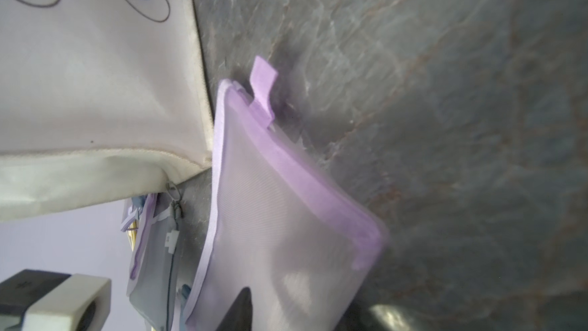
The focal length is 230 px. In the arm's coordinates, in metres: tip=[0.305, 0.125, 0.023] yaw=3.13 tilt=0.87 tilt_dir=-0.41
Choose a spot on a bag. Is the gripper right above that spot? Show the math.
Bag: pixel (295, 242)
Going straight down, the gripper lands at: (302, 294)
Error right in the image: about -0.004 m
Error up in the image: about 0.021 m
Image right, in the arm's axes = (cos(yaw), sin(yaw)) = (cos(3.13), sin(3.13)) = (-1.000, 0.012)
Image up, in the arm's axes = (-sin(yaw), cos(yaw)) = (-0.012, -1.000)
Move = error right * image right + error up * image up = -0.004 * (-1.000, 0.012) + 0.021 * (-0.012, -1.000) = (0.004, -0.021) m
Target = tip + move = (0.305, 0.125) + (0.004, -0.021) = (0.309, 0.104) m
Length of the move = sqrt(0.004^2 + (-0.021)^2) = 0.021 m
Lined up (within 0.02 m)? 0.021 >= 0.02, so no
